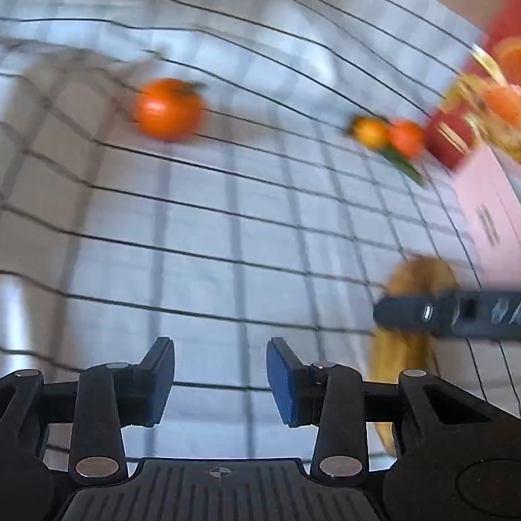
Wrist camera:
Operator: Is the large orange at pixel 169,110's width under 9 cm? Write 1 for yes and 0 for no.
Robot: 1
